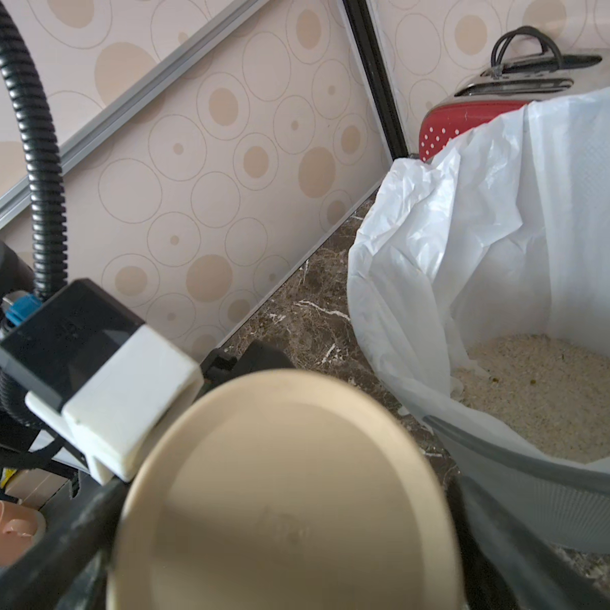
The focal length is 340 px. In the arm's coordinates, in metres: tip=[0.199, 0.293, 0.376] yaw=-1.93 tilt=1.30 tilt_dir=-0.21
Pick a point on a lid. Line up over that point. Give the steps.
Lid: pixel (286, 502)
Spot straight below the gripper: (289, 498)
Error right in the image ~ 0.007 m
Error up in the image ~ -0.006 m
Image right, in the arm's axes = (cos(yaw), sin(yaw)) = (cos(-1.93), sin(-1.93)) = (-0.352, -0.936)
Image up, in the arm's axes = (-sin(yaw), cos(yaw)) = (0.936, -0.352)
Move = error right * image right + error up * image up = 0.007 * (-0.352, -0.936) + (-0.006) * (0.936, -0.352) = (-0.008, -0.004) m
Goal = tip + move = (0.199, 0.293) + (-0.008, -0.004) = (0.191, 0.289) m
Length of the move = sqrt((-0.008)**2 + (-0.004)**2) = 0.009 m
Lined up already (within 0.02 m)? 0.009 < 0.02, so yes
